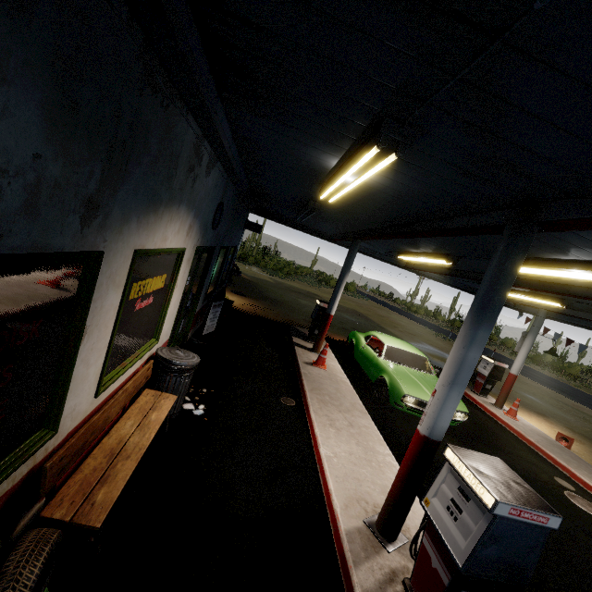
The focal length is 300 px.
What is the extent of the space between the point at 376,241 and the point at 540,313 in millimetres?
6388

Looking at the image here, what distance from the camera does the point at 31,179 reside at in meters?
1.44

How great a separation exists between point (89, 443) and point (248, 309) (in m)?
10.4

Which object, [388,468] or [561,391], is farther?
[561,391]

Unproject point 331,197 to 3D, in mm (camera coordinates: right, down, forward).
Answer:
(648, -1791, 5383)

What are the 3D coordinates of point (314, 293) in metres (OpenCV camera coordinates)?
(2.11, -0.26, 32.91)

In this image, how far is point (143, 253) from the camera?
299 centimetres

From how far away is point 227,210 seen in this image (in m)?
7.05

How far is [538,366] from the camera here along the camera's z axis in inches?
1304

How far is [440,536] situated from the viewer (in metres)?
2.69

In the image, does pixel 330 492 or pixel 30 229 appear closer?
pixel 30 229

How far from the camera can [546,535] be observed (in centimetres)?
241

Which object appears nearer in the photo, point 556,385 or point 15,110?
point 15,110

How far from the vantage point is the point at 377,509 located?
12.9 feet

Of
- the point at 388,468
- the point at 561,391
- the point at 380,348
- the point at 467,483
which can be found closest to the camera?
the point at 467,483

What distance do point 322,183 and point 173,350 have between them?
12.2 ft

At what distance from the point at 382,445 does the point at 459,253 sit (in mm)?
4667

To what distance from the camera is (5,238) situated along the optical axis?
4.59 ft

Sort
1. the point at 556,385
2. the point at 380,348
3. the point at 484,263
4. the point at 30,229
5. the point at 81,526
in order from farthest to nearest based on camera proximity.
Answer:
the point at 556,385
the point at 380,348
the point at 484,263
the point at 81,526
the point at 30,229

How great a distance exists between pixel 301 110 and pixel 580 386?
124 feet

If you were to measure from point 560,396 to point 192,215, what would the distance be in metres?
23.8

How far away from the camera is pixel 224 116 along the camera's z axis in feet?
11.6

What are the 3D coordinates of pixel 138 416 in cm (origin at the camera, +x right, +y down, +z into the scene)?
(-195, 150, 367)
